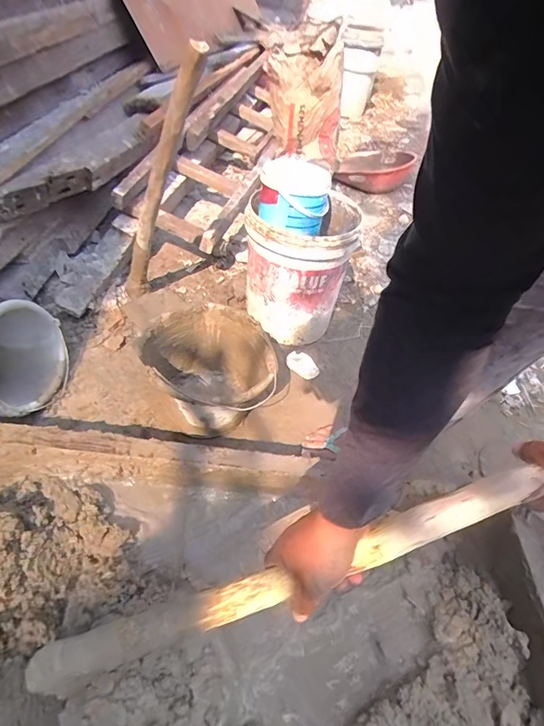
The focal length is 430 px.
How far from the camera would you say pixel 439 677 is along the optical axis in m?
0.64

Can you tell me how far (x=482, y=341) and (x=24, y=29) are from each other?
6.168 ft

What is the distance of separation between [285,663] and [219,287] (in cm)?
108.3

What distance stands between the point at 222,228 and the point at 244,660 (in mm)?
1155

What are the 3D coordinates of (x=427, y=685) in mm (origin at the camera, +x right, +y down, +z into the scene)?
(228, 471, 627)

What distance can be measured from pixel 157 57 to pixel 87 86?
21.53 inches

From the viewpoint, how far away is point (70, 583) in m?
0.70

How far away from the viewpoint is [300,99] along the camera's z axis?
1.71 metres

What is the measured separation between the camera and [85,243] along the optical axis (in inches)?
57.05

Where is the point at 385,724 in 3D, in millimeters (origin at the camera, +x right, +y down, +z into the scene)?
(157, 496, 589)

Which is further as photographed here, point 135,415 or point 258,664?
point 135,415

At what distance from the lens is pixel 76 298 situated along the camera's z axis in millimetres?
1212

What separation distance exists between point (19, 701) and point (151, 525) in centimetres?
29.1

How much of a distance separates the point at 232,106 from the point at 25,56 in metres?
1.01

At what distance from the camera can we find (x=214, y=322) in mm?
1054

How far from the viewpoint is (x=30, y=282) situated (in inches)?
49.85

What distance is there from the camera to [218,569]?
722mm

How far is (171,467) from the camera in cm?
83.7

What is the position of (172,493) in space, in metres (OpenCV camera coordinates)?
(-0.199, 0.261, 0.856)

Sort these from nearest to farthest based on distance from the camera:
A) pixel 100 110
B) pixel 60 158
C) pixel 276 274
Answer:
1. pixel 276 274
2. pixel 60 158
3. pixel 100 110

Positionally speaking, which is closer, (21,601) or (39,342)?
(21,601)

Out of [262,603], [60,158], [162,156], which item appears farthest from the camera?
[60,158]

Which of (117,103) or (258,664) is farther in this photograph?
(117,103)
